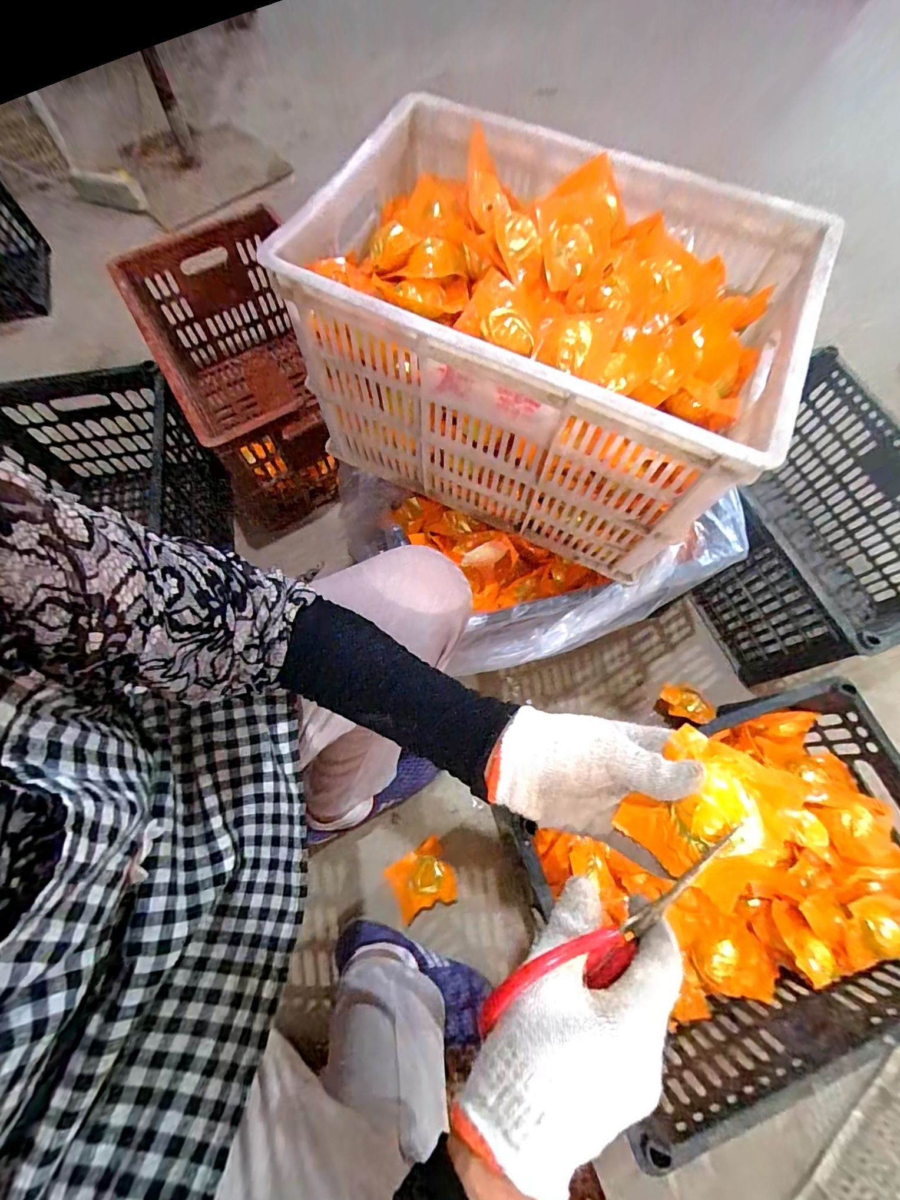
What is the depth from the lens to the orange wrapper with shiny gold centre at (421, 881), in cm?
65.3
